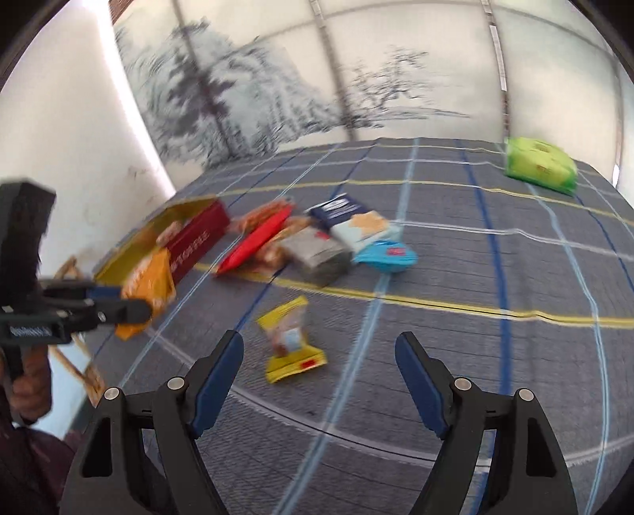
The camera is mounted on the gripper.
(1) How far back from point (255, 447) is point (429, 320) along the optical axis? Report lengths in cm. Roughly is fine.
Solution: 4 centimeters
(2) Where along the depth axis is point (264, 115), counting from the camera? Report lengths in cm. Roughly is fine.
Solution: 73 centimeters
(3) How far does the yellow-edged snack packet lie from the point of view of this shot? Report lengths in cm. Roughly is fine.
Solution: 15 centimeters
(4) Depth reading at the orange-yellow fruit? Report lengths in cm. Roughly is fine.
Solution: This photo doesn't show any orange-yellow fruit.
